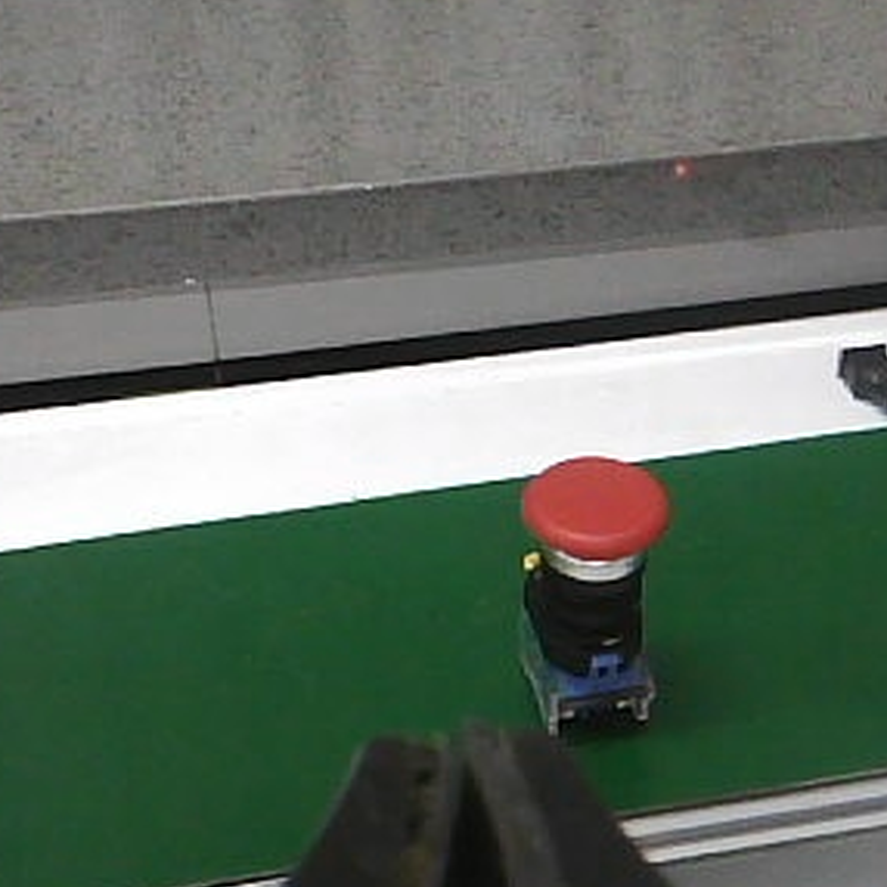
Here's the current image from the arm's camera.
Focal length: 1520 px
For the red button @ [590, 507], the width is 37 millimetres.
